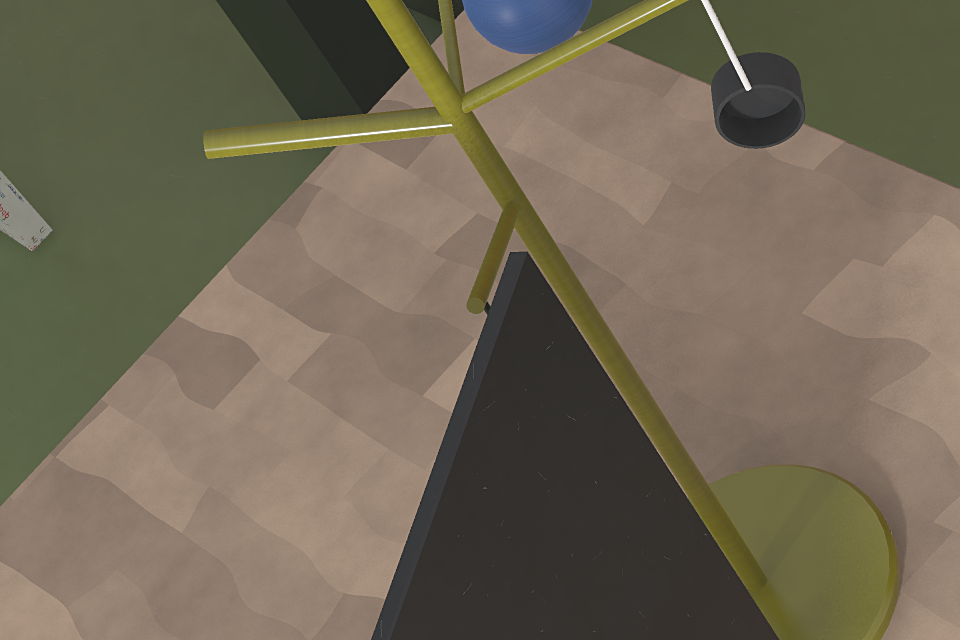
Operator: The cap @ (760, 104) is how far from the camera? Answer in a sentence.
Robot: Looking through the camera, the cap @ (760, 104) is about 3.3 ft away.
Operator: The surface at (750, 513) is how far from the camera? Answer in a sentence.
Robot: Looking through the camera, the surface at (750, 513) is about 4.3 ft away.
Operator: The surface at (658, 302) is how far from the camera? Answer in a sentence.
Robot: Looking through the camera, the surface at (658, 302) is about 4.8 ft away.
